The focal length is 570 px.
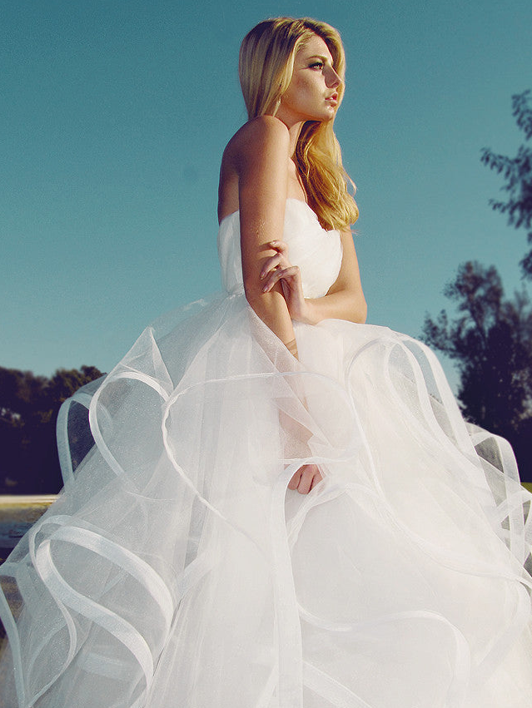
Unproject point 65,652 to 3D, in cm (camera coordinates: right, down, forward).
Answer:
(-42, 63, 118)

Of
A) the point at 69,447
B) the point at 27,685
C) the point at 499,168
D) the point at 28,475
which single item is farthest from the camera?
the point at 28,475

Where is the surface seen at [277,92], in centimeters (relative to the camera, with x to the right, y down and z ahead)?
(4, -72, 164)

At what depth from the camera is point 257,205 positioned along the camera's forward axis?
1361mm

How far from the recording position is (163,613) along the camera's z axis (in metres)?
1.04

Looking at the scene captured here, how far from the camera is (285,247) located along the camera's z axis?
4.38 ft

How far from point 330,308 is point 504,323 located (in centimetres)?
1063

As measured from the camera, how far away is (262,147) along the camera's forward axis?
1435 millimetres

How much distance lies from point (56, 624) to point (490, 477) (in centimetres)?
109

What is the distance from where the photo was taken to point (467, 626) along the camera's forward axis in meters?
1.07

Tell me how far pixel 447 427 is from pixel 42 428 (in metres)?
10.3

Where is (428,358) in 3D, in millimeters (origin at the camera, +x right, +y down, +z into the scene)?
(397, 12, 1382)

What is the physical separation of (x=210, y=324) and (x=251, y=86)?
712mm

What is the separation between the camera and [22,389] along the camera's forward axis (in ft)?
50.6

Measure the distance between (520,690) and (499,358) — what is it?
1074 cm

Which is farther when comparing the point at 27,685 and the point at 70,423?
the point at 70,423

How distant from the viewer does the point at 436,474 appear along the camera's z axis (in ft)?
4.26

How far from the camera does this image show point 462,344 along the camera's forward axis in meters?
11.6

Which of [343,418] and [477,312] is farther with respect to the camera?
[477,312]

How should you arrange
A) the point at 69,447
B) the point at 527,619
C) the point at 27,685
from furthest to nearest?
1. the point at 69,447
2. the point at 27,685
3. the point at 527,619

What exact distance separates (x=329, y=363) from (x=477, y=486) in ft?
1.43

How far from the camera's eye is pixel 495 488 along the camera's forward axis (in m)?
1.43

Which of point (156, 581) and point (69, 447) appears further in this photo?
point (69, 447)
